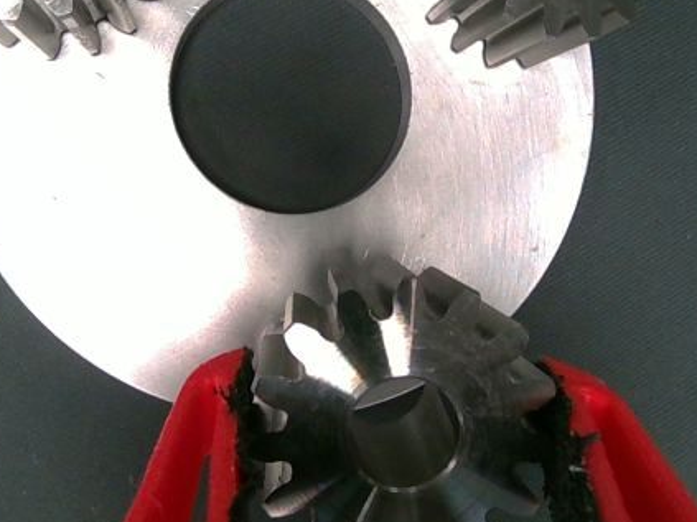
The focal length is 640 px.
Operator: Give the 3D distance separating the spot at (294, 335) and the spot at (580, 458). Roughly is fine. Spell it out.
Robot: Four centimetres
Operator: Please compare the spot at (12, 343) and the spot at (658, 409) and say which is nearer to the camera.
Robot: The spot at (12, 343)
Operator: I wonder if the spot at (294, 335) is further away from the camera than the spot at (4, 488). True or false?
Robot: False
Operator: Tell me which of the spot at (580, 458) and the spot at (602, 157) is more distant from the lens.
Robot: The spot at (602, 157)
